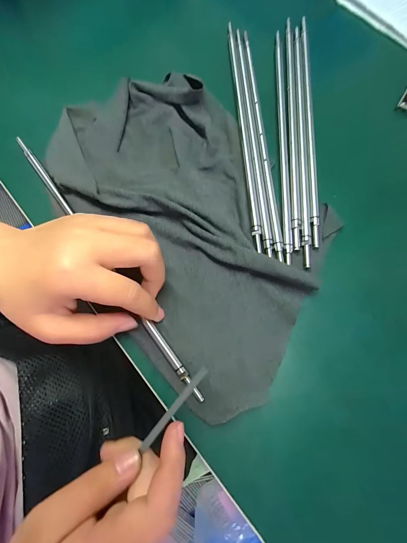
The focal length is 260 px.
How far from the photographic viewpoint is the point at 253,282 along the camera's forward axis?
20.8cm

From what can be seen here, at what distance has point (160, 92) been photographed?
247mm

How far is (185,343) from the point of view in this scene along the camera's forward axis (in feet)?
0.638

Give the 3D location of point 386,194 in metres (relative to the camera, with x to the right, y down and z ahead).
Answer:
(0.333, -0.139, 0.471)

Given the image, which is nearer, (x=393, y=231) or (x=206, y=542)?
(x=393, y=231)

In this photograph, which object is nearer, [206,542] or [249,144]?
[249,144]

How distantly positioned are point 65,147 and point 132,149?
0.057 metres

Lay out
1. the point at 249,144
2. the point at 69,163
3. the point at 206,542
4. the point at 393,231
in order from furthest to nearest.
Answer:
the point at 206,542
the point at 393,231
the point at 249,144
the point at 69,163

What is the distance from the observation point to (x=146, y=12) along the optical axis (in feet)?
1.469

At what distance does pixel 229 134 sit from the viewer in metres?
0.254

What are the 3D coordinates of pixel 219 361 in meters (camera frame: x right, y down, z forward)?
(0.012, 0.066, 0.191)

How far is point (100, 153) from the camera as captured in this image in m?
0.236

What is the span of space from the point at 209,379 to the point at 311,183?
0.185m

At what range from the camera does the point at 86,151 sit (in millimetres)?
236

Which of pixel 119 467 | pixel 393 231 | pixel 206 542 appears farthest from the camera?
pixel 206 542

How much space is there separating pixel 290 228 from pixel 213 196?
2.76 inches

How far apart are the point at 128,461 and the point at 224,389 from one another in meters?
0.075

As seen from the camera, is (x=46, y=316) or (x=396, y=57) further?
(x=396, y=57)

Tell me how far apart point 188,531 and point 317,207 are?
816 millimetres

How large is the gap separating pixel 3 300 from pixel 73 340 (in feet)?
0.159

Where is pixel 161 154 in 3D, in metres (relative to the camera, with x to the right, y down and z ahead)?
(-0.040, -0.109, 0.243)

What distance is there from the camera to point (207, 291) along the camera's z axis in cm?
20.3

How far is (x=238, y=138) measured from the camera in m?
0.252
